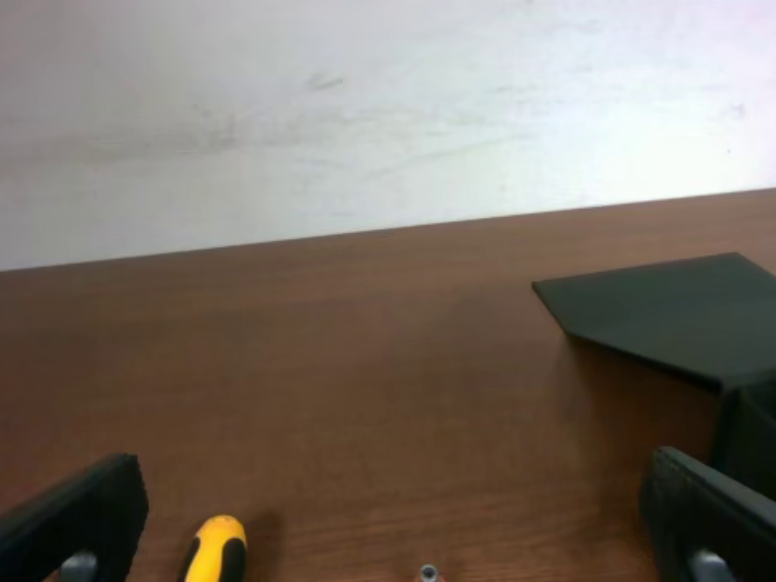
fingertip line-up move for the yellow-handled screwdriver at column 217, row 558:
Left: 0.081 m, then down: 0.141 m.
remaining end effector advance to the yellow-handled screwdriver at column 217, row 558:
0.089 m.
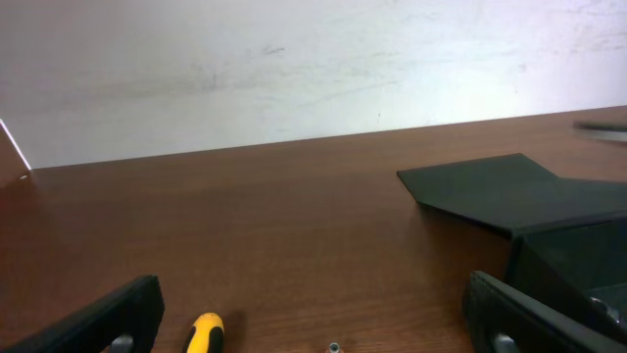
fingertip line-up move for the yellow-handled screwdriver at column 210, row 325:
Left: 0.082 m, then down: 0.142 m.
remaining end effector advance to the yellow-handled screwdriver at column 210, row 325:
0.102 m.
